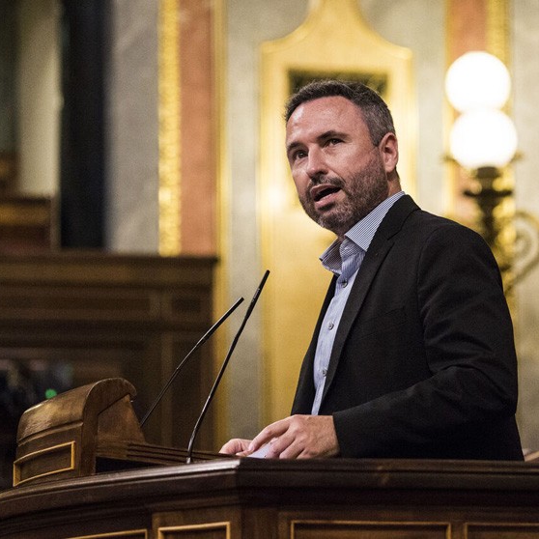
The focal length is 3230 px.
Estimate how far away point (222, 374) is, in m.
4.56
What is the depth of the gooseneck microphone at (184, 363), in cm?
496.5
